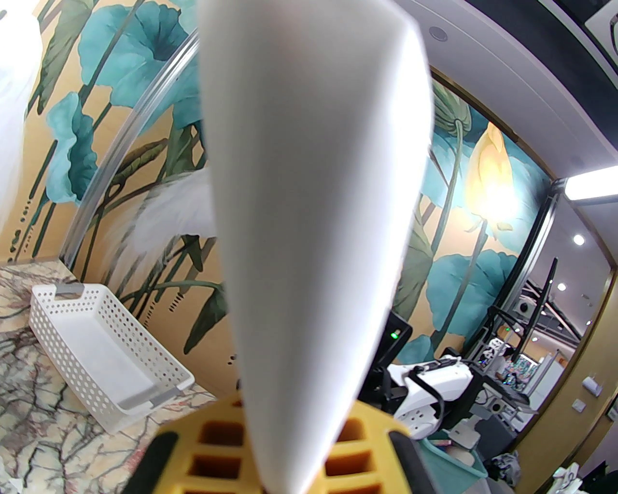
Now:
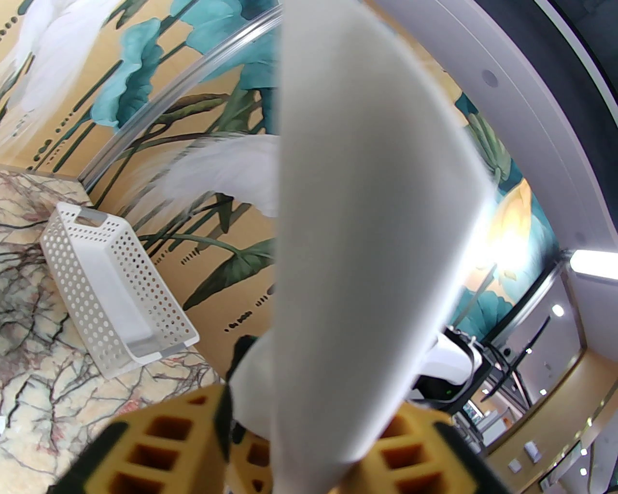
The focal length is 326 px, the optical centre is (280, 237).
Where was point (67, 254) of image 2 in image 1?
[51, 331]
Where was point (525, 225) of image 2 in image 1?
[505, 170]
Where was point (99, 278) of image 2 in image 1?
[92, 344]
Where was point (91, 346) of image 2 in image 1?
[91, 407]
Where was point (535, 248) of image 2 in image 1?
[523, 190]
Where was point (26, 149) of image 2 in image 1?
[1, 244]
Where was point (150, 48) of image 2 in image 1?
[78, 120]
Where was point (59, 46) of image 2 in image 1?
out of view
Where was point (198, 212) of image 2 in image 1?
[171, 258]
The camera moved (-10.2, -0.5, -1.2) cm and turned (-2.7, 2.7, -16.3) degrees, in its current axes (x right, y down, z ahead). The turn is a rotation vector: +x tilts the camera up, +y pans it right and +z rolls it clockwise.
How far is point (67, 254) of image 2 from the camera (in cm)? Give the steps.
In image 1: (51, 331)
Lens distortion: too large to triangulate
Estimated depth ~ 40.5 cm
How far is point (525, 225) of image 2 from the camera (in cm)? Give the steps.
In image 1: (505, 170)
Lens distortion: too large to triangulate
Estimated depth ~ 67.9 cm
